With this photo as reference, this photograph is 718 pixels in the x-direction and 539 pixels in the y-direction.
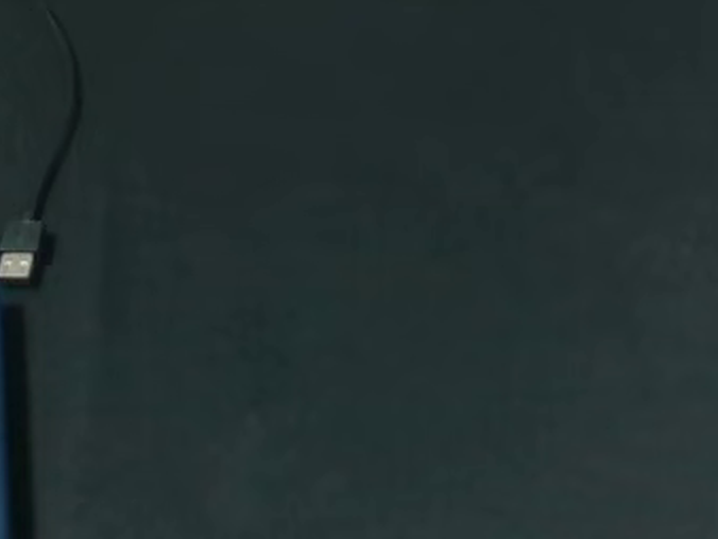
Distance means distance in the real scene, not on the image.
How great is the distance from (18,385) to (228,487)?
8.3 centimetres

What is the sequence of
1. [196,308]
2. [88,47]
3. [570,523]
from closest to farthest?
[570,523], [196,308], [88,47]

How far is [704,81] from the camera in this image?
0.541 meters

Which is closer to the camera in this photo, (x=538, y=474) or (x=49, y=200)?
(x=538, y=474)

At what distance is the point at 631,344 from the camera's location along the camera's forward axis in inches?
17.38

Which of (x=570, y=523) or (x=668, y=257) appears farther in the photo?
(x=668, y=257)

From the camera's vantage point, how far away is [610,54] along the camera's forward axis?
0.555m

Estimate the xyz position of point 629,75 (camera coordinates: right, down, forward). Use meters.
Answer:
(0.114, -0.082, 0.545)

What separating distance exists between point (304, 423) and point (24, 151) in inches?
7.00

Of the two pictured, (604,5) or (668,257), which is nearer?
(668,257)

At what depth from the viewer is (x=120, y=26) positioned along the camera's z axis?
570 mm

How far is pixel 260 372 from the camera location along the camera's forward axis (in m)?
0.432

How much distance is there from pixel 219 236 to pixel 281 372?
0.070 metres

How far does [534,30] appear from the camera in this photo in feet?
1.861

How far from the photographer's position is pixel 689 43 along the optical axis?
56.0 cm

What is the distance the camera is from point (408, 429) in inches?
16.39

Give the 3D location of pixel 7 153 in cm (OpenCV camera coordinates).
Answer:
(-14.0, -4.6, 51.0)

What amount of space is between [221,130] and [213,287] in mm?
88

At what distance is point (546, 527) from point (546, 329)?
0.260 feet

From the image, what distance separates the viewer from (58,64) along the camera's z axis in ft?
1.805

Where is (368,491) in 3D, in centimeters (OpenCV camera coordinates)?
(0.3, 6.9, 40.0)

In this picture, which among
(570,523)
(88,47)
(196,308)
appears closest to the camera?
(570,523)

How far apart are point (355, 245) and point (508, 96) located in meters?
0.108
